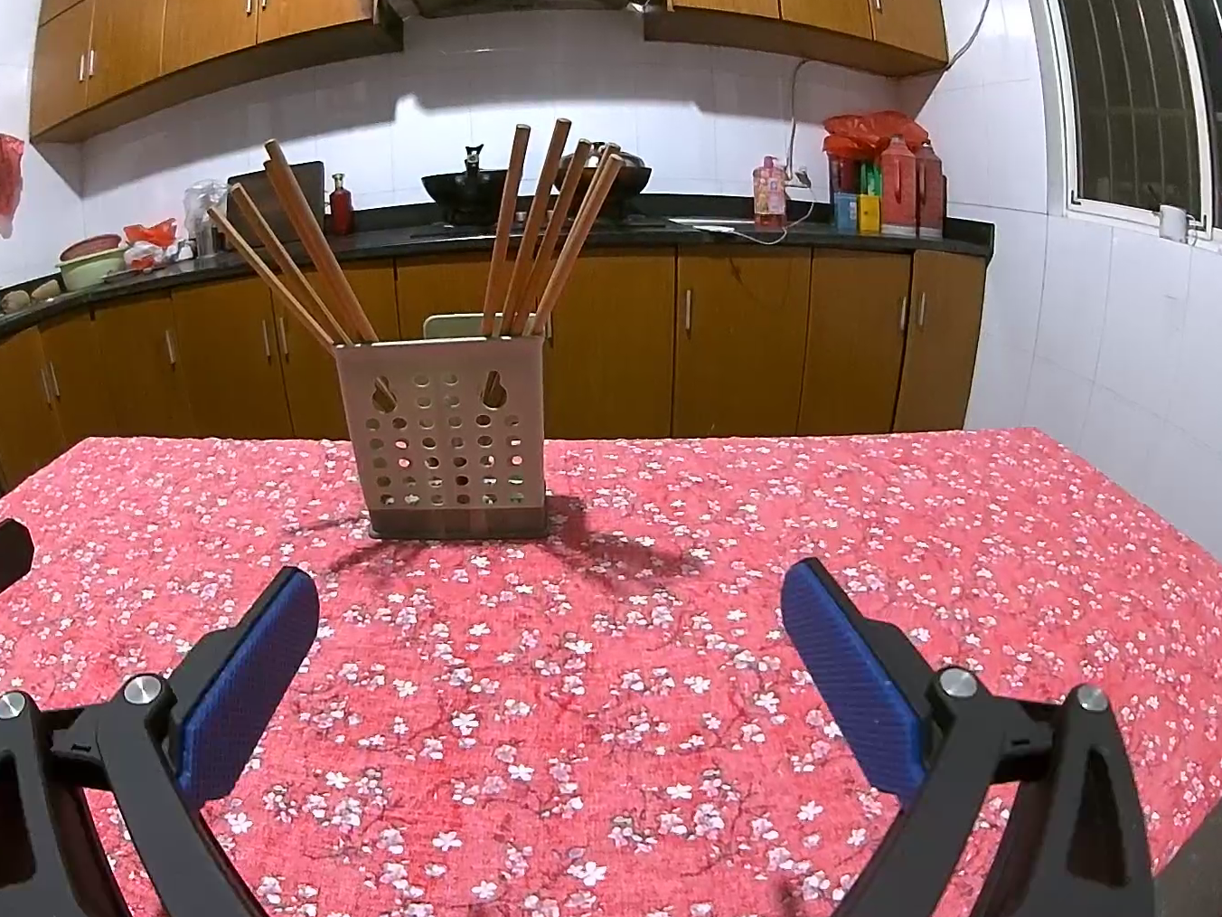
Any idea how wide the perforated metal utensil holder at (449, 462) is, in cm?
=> I'd estimate 12.8 cm.
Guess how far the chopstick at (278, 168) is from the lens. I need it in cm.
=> The chopstick at (278, 168) sits about 25.2 cm away.
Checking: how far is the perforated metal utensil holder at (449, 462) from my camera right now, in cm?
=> 36.1 cm.
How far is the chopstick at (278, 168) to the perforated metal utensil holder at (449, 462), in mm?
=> I'd say 211 mm.
